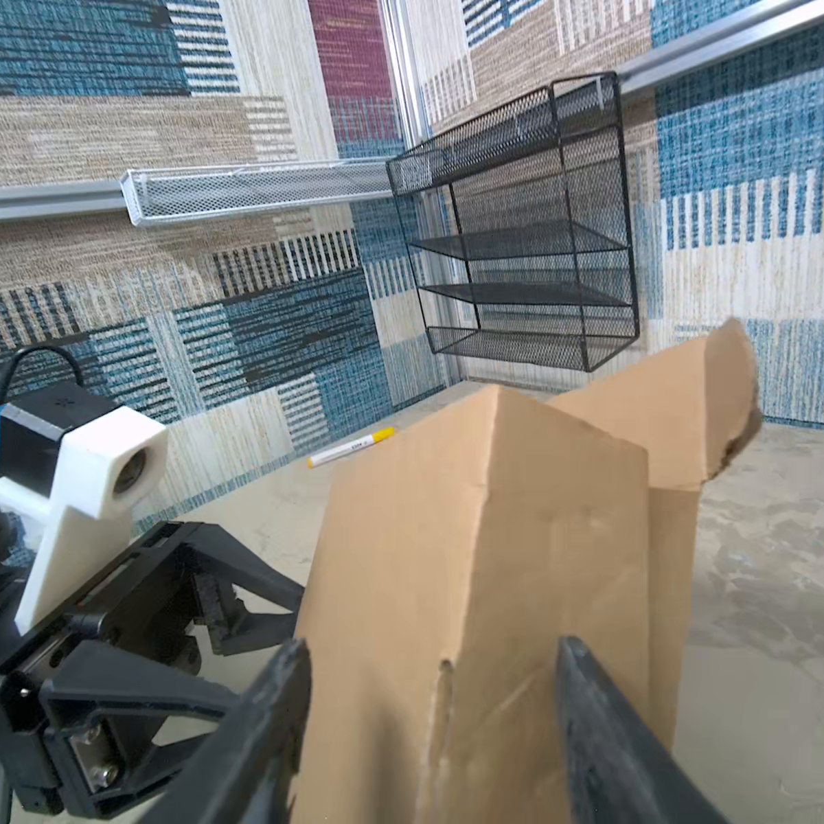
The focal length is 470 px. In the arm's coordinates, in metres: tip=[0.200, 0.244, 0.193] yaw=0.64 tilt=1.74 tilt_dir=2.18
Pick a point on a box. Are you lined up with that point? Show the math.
Box: at (509, 530)
Where the gripper would land if it went straight down: (426, 671)
Gap right in the image: about 0.022 m
Gap up in the image: about 0.012 m
Image right, in the arm's axes = (cos(yaw), sin(yaw)) = (cos(0.64), sin(0.64)) = (0.802, 0.597)
Image up, in the arm's axes = (-sin(yaw), cos(yaw)) = (-0.597, 0.802)
Move = gap right * image right + gap up * image up = 0.022 * (0.802, 0.597) + 0.012 * (-0.597, 0.802) = (0.010, 0.023) m
Target = tip + move = (0.200, 0.244) + (0.010, 0.023) = (0.210, 0.267) m
Length of the move = sqrt(0.010^2 + 0.023^2) = 0.025 m
Lined up (within 0.02 m)? 0.025 >= 0.02, so no
